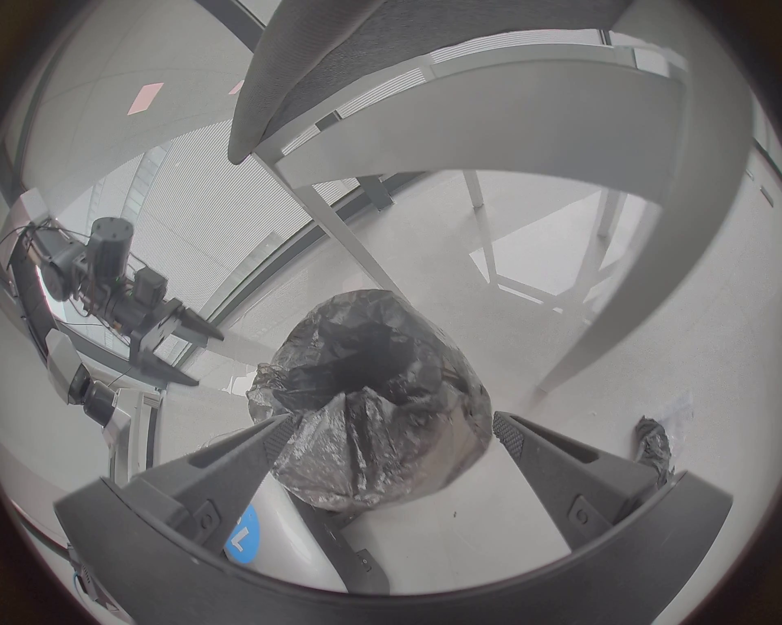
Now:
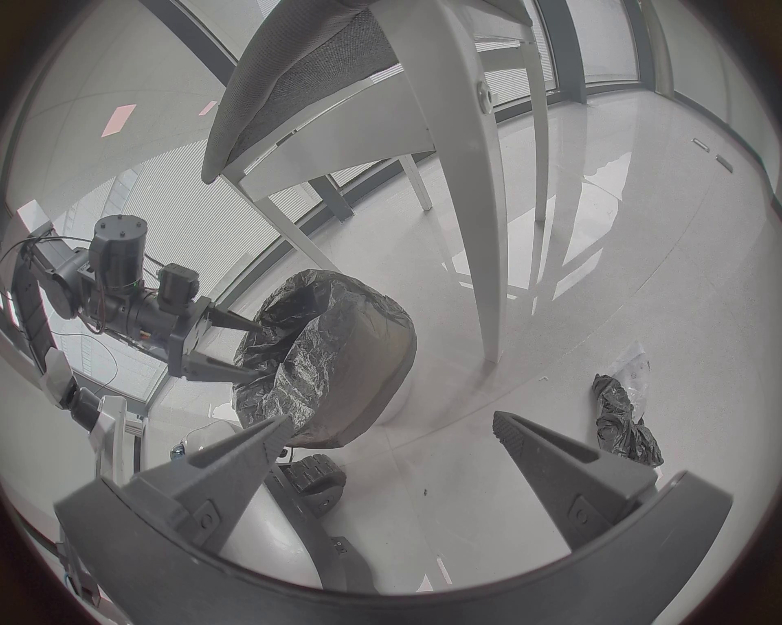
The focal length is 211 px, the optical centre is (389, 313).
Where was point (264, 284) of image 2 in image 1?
[292, 270]
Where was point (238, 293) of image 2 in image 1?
[266, 275]
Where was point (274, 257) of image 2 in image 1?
[305, 242]
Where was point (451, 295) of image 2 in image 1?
[504, 309]
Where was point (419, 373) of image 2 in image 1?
hidden
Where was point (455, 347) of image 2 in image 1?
[504, 369]
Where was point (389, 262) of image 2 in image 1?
[433, 262]
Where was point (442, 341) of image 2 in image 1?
[491, 360]
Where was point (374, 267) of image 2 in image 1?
[416, 265]
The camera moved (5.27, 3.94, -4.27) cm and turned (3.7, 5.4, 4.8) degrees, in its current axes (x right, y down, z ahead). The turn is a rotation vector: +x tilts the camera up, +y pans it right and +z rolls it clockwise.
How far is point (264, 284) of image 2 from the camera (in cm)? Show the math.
Same point in image 1: (292, 270)
Lens distortion: too large to triangulate
Depth by eye ≈ 88.5 cm
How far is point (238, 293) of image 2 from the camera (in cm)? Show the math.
Same point in image 1: (266, 275)
Lens distortion: too large to triangulate
Depth by eye ≈ 96.6 cm
